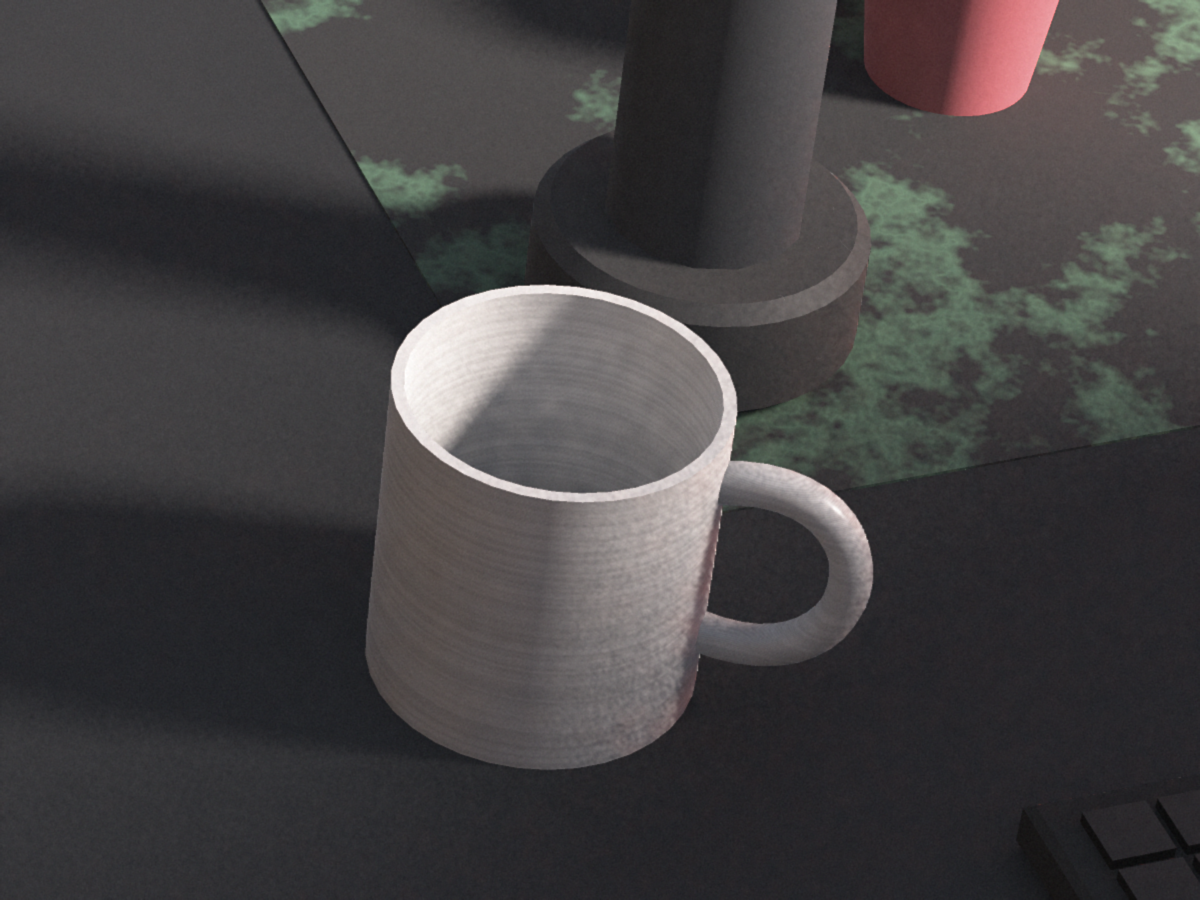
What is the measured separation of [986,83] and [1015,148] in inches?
0.77

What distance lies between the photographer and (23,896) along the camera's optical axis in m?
1.04

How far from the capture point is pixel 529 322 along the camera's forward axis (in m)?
1.11

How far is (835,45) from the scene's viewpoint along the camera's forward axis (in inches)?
52.58

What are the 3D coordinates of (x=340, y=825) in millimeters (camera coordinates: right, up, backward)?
(-58, -84, -1073)

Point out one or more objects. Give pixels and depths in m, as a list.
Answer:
- mug [565,578]: 1.058 m

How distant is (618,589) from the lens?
1064mm

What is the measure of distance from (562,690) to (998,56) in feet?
0.98

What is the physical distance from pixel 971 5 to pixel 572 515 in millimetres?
294

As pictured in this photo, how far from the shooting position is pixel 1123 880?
1061 millimetres

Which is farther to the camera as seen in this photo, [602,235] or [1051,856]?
[602,235]

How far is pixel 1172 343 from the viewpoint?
1244 millimetres

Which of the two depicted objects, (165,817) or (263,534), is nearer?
(165,817)

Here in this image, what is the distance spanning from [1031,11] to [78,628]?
33.8 cm

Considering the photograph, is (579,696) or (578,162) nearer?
(579,696)

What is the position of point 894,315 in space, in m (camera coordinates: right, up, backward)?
(0.076, 0.035, -1.241)

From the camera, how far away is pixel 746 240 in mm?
1185

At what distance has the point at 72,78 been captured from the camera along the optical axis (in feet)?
4.22
